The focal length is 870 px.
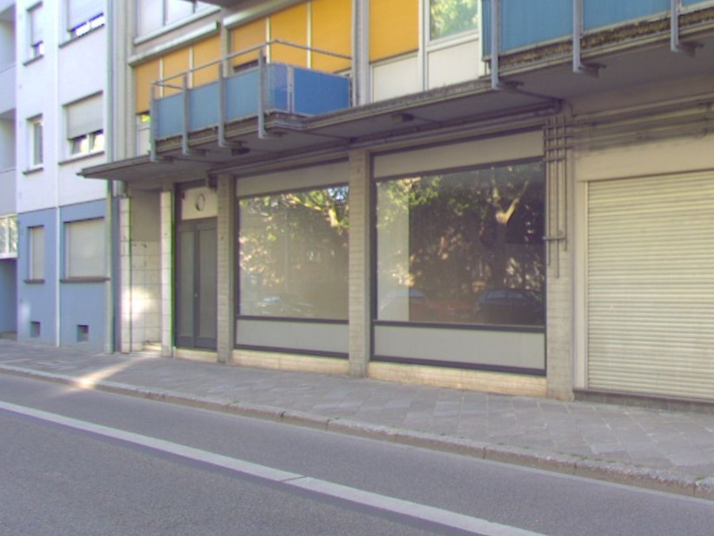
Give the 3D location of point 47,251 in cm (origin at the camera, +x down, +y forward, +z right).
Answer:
(-41, 2355, -749)

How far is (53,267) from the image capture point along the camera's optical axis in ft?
76.1

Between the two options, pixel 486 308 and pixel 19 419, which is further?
pixel 486 308

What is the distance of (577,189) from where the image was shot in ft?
33.3

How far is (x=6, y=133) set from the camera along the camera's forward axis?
27535 mm

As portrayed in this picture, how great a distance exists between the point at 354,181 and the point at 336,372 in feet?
9.65

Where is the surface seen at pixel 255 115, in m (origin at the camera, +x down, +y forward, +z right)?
(-2.15, 13.17, -1.41)

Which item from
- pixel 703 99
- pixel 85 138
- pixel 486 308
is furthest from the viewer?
pixel 85 138

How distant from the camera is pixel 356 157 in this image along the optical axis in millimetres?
13490

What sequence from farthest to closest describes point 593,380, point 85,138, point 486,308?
point 85,138, point 486,308, point 593,380

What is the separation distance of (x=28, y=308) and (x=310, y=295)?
1032cm

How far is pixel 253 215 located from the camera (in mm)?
16812

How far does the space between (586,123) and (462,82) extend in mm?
1552

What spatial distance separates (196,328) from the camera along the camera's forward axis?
1752cm

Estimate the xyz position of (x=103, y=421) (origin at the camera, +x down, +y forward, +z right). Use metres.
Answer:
(1.80, 11.29, -2.97)

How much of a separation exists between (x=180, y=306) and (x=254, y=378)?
424 cm

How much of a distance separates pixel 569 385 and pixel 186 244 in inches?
391

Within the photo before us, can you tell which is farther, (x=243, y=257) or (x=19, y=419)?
(x=243, y=257)

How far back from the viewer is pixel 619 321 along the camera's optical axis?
31.7ft

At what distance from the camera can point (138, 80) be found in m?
19.7

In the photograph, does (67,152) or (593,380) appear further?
(67,152)

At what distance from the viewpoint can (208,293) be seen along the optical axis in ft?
56.3

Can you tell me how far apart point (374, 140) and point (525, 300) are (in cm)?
960
